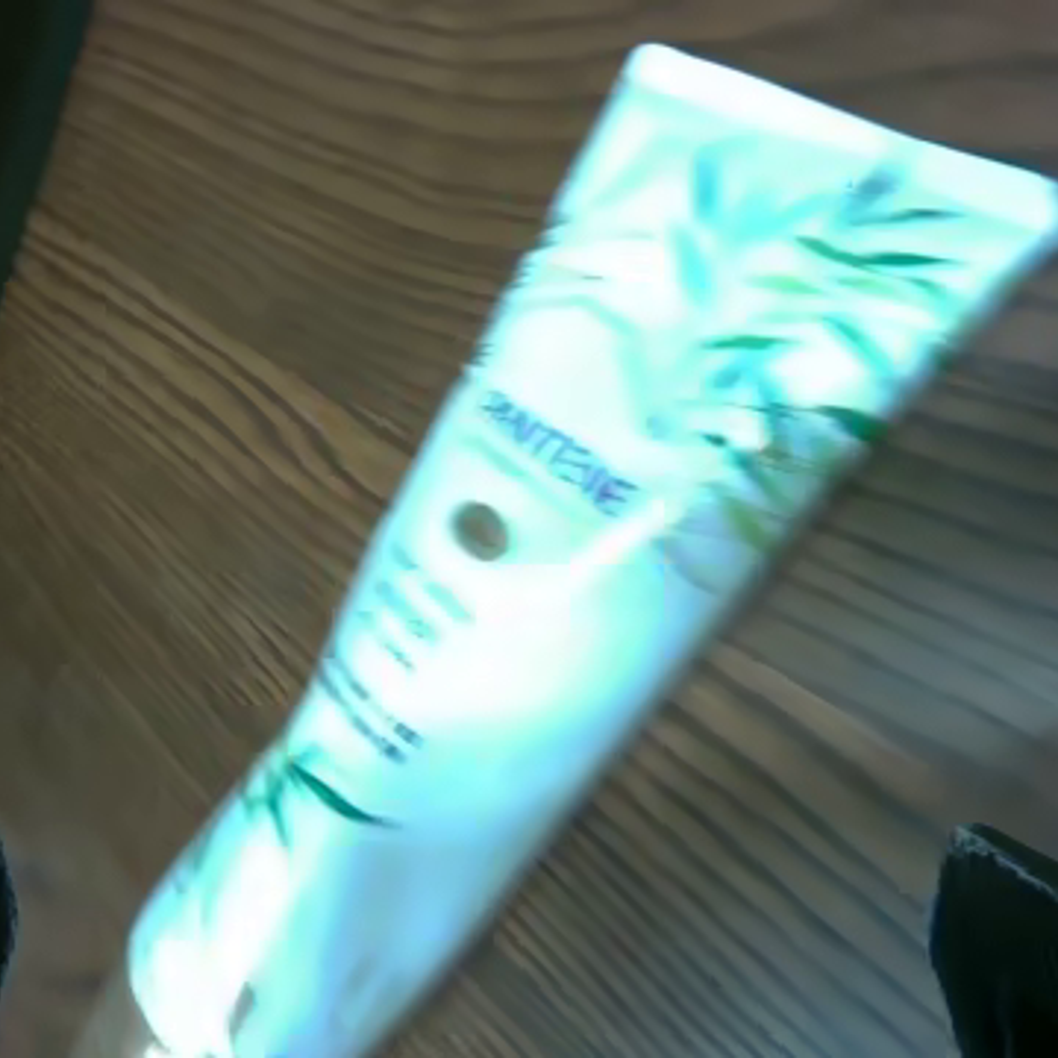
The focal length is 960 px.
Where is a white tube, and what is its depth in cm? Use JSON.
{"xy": [780, 251], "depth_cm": 14.4}
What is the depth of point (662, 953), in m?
0.161
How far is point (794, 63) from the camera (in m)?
0.161
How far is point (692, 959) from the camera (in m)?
0.158
